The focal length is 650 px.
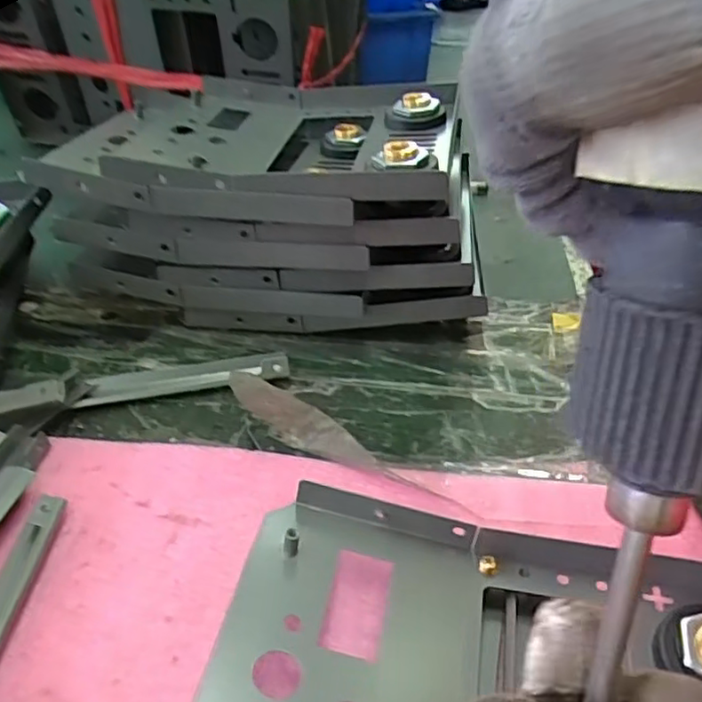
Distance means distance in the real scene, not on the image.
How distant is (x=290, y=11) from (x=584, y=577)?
0.417 metres

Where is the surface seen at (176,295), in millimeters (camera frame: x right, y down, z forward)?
(-102, -32, 379)

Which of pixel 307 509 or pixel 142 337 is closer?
pixel 307 509

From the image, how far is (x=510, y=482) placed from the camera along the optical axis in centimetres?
30.0

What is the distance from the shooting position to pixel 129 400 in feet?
1.110

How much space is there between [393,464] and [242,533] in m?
0.076

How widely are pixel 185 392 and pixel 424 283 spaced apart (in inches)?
5.59

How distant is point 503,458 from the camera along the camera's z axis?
0.314m

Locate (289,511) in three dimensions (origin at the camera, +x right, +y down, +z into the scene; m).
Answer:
(-0.024, 0.063, 0.256)

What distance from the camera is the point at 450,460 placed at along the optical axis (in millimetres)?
313

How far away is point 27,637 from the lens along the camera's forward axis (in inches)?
9.24

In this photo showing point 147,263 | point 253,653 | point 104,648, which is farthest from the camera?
point 147,263

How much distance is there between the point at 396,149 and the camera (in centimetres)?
33.2

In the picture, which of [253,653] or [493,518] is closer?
[253,653]

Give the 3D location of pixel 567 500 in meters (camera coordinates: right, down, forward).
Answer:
(0.097, 0.067, 0.290)

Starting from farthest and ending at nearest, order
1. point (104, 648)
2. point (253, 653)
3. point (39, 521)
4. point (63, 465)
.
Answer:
1. point (63, 465)
2. point (39, 521)
3. point (104, 648)
4. point (253, 653)

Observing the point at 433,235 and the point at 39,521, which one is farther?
the point at 433,235

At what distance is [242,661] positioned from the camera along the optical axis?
20.9 centimetres

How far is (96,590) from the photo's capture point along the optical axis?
0.250m

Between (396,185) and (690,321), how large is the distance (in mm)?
241

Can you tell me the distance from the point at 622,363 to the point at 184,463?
24.1 centimetres

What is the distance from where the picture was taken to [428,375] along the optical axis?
14.33 inches

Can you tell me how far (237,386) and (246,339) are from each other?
9.3 cm
